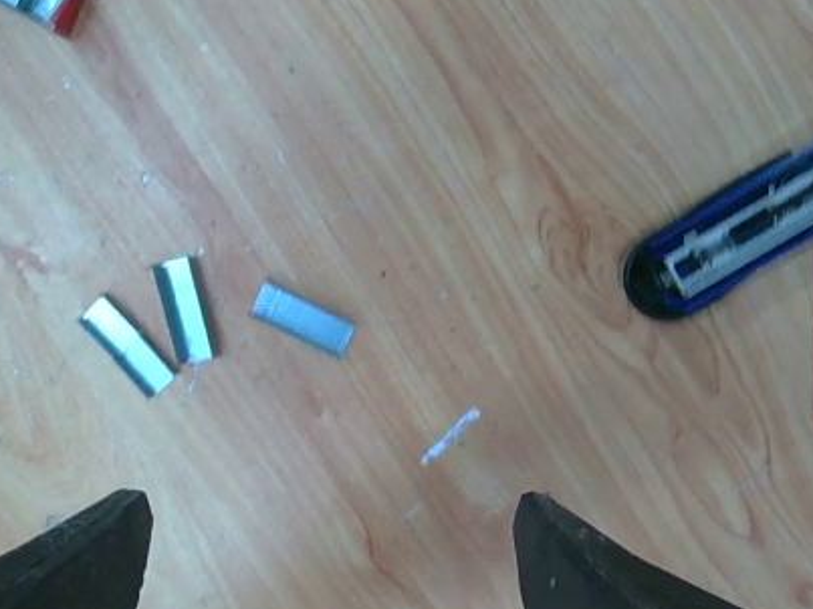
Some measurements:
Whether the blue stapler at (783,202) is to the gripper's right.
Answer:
yes
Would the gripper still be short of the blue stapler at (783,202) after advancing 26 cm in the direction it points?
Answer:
no
